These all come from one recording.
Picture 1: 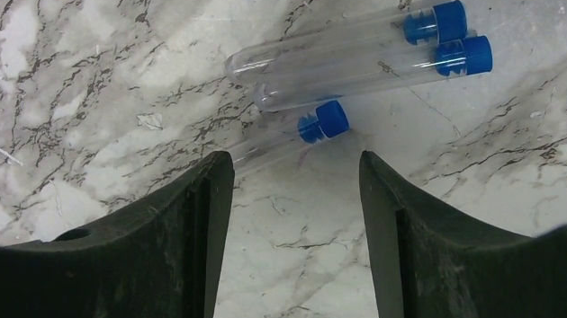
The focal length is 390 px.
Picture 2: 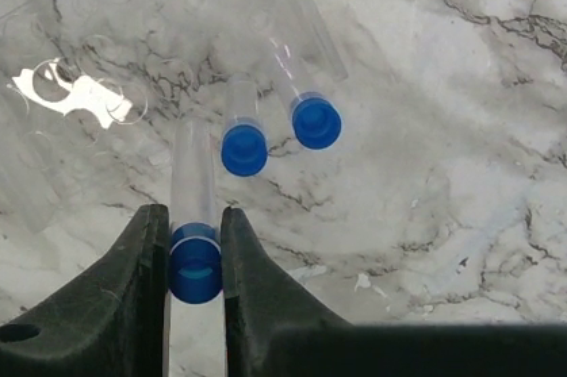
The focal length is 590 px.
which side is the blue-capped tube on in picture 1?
right
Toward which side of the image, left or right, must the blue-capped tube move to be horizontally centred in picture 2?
right
